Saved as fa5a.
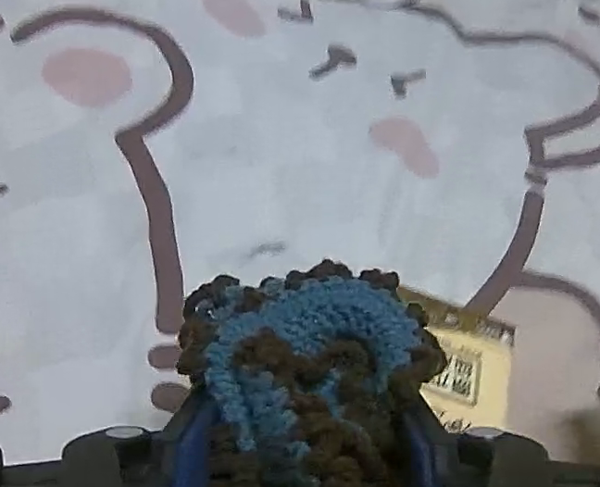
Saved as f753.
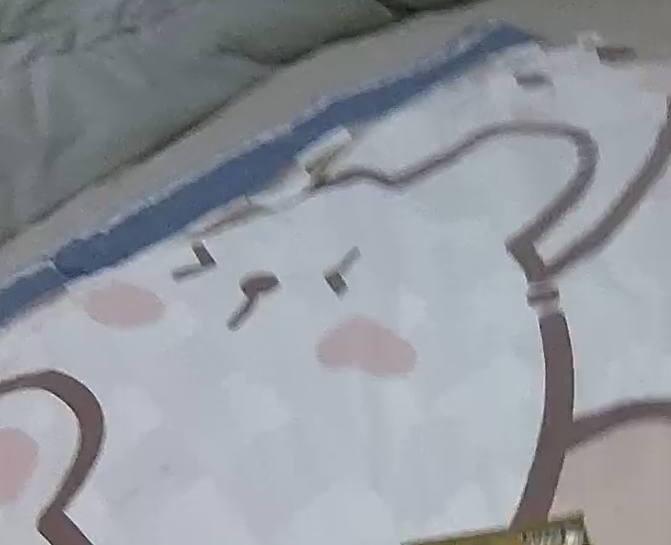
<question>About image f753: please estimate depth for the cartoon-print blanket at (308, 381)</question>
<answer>27.8 cm</answer>
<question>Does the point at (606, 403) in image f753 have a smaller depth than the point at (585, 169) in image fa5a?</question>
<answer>yes</answer>
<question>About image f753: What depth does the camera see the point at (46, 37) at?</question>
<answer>56.8 cm</answer>
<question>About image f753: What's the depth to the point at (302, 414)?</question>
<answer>26.5 cm</answer>
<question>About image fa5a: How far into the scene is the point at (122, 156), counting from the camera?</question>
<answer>30.4 cm</answer>
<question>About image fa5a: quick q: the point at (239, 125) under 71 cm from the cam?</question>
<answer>yes</answer>
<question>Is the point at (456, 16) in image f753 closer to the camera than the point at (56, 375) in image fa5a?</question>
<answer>no</answer>
